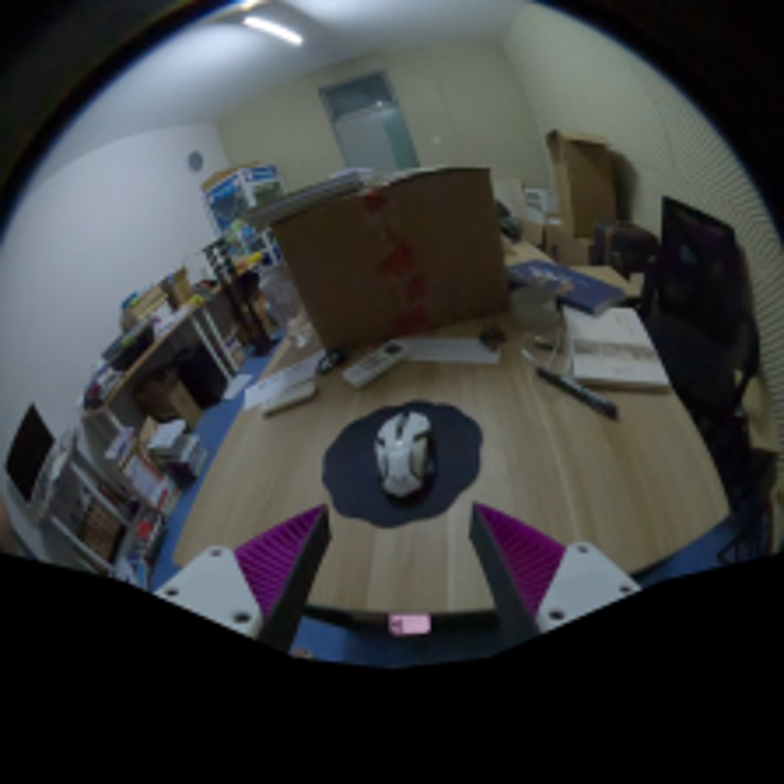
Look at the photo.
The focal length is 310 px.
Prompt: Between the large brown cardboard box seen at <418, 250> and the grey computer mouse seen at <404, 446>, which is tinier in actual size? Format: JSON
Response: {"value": "grey computer mouse"}

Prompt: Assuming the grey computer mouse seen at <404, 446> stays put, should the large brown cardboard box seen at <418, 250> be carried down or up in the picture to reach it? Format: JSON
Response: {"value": "down"}

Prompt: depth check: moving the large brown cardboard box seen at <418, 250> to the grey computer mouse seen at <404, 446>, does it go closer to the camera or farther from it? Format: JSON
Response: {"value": "closer"}

